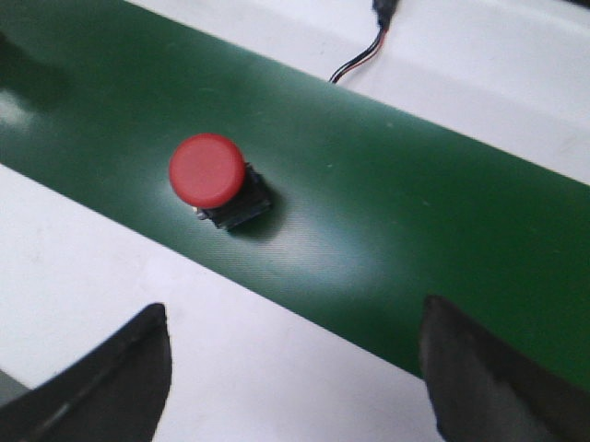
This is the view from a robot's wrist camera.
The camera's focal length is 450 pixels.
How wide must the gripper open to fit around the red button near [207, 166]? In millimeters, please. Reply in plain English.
Side to side, the width of the red button near [207, 166] is about 35mm.
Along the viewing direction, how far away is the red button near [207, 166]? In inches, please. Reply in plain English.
The camera sees the red button near [207, 166] at a depth of 8.4in.
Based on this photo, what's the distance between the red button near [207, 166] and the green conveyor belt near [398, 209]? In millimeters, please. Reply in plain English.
From the red button near [207, 166] to the green conveyor belt near [398, 209] it is 127mm.
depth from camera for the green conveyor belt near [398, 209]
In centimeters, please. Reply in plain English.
The green conveyor belt near [398, 209] is at a depth of 28.1cm.
